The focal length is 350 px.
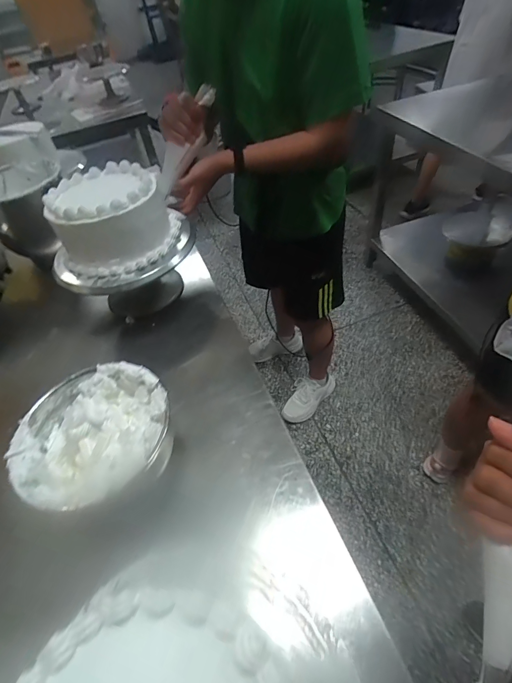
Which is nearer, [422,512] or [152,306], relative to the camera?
[152,306]

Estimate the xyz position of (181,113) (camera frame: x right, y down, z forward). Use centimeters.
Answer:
(-14.4, -44.1, 68.5)

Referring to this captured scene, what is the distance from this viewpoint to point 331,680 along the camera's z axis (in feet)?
0.95

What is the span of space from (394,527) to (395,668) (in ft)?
2.83

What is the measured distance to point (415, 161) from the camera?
222.6 cm

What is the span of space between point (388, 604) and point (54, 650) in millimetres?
1078

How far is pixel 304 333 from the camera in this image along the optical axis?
1219 millimetres

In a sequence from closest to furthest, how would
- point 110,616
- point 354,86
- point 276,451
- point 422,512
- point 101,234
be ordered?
point 110,616 → point 276,451 → point 101,234 → point 354,86 → point 422,512

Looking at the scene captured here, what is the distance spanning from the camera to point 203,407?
2.045 ft

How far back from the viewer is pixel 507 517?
0.872ft

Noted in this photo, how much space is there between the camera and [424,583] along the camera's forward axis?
1.04 metres

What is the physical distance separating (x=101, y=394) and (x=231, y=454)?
0.708ft

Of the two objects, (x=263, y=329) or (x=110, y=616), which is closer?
(x=110, y=616)

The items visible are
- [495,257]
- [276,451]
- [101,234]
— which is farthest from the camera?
[495,257]

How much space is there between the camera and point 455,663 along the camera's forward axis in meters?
0.92

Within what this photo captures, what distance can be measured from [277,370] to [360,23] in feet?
3.87

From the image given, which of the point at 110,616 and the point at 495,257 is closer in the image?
the point at 110,616

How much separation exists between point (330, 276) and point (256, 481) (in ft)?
2.28

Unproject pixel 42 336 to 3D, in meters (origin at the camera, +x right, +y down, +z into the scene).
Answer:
(-0.597, -0.015, 0.990)

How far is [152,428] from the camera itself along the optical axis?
449 mm

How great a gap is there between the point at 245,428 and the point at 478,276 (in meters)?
1.33

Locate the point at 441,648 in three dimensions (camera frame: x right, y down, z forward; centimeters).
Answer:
(49.1, 81.2, 93.7)

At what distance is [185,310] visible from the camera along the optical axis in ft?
2.56
